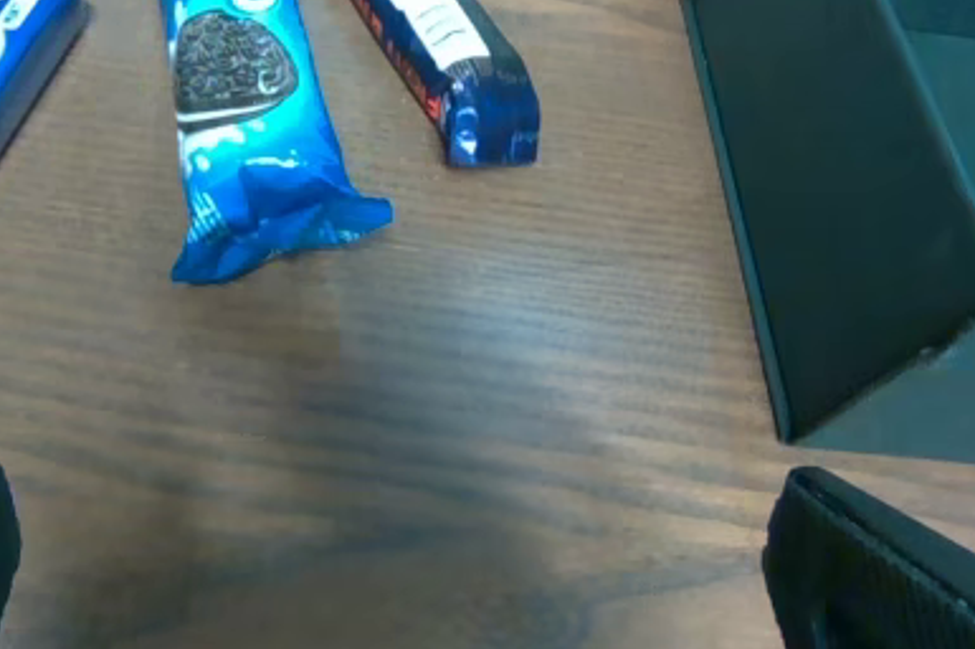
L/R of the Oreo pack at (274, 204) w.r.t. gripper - Left
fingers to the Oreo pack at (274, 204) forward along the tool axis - 114 millimeters
